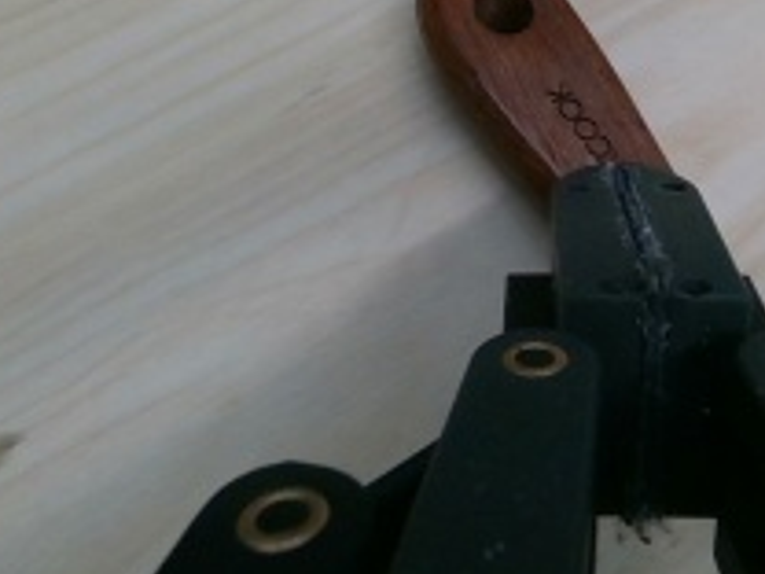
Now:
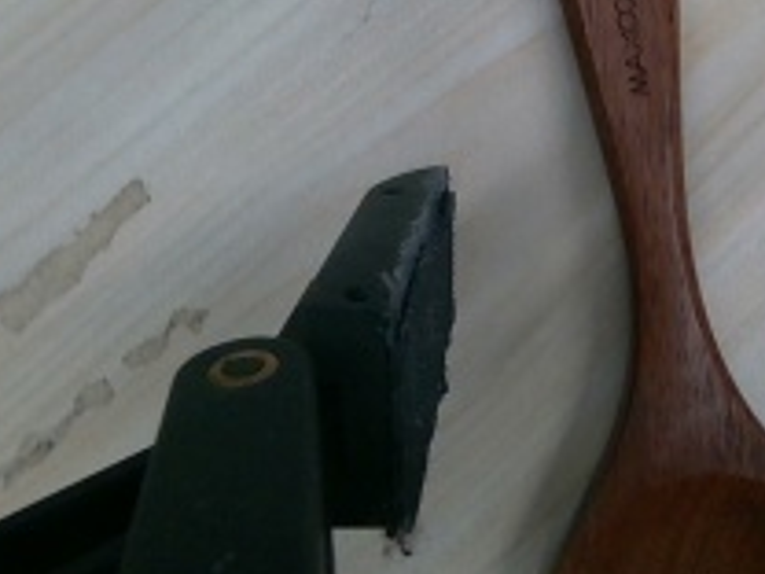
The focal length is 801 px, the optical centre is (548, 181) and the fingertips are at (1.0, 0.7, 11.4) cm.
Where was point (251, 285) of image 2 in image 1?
[94, 404]
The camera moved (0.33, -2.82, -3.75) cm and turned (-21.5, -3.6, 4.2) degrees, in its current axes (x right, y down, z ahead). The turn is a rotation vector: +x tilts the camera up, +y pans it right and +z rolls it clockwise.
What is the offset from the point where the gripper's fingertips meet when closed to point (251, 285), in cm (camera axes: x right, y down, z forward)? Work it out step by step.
Same point in image 1: (94, 404)
Lens distortion: small
With the camera's turn undone = (94, 404) rotated by (21.5, 3.6, -4.2) degrees = (179, 124)
Shift in y = 124 - 285 = -161 px
Pixels from centre = 124 - 181 = -57 px
Depth = (focal length * move down - pixels from centre * move ahead) / shift = (801 * (-2.82) - (-57) * (-3.75)) / (-161) = (-2258.82 - 213.75) / (-161) = -2472.57 / (-161) = 15.4 cm
Right of the camera = (x - centre x) * depth / focal length = (251 - 548) * 15.4 / 801 = -5.7 cm
Down from the camera = (y - centre y) * depth / focal length = (285 - 181) * 15.4 / 801 = 2.0 cm
Offset = (right, down, depth) - fingertips = (-5.7, 2.0, 15.4) - (1.0, 0.7, 11.4) = (-6.7, 1.3, 4.0) cm
Between the fingers? no
